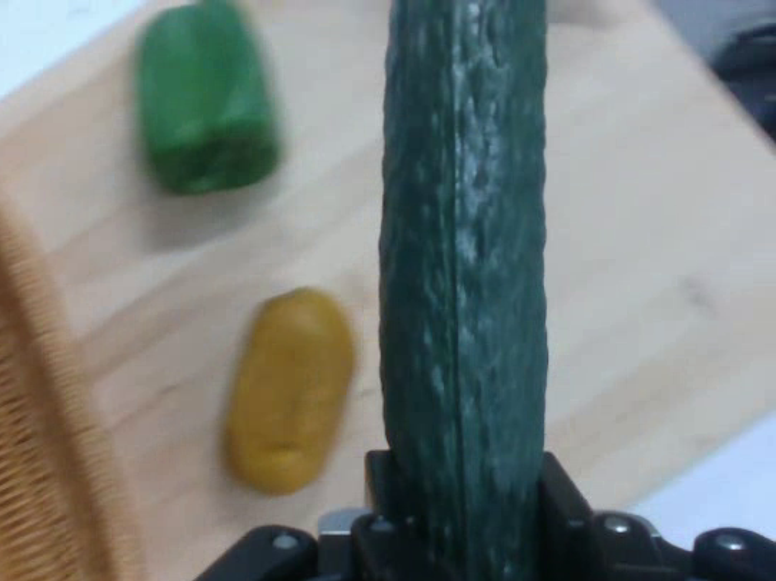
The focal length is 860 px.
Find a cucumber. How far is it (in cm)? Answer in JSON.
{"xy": [463, 335], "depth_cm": 15.0}
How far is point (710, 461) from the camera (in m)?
0.390
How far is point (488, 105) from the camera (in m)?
0.152
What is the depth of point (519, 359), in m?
0.153
